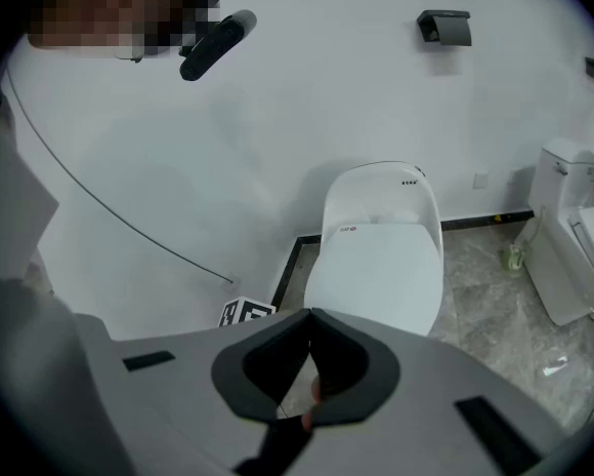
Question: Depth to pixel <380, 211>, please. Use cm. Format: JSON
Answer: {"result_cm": 50.4}

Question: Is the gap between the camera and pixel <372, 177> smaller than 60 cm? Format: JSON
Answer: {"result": true}

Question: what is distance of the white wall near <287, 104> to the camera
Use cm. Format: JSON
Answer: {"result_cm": 56.7}

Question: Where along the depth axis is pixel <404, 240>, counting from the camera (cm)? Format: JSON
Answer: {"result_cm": 40.5}

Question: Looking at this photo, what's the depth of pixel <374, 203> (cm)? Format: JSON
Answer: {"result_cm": 50.4}

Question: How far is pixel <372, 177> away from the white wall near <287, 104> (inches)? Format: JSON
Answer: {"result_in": 20.3}

